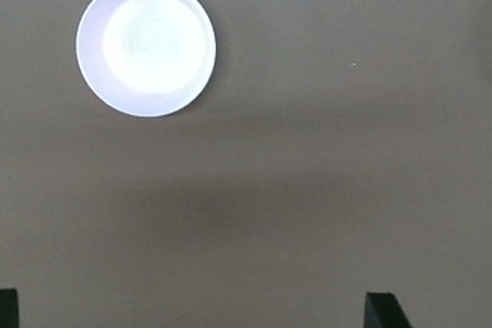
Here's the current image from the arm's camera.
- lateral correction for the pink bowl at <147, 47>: left
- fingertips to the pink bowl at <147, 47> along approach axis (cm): 38
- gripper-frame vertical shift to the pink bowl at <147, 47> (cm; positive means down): -6
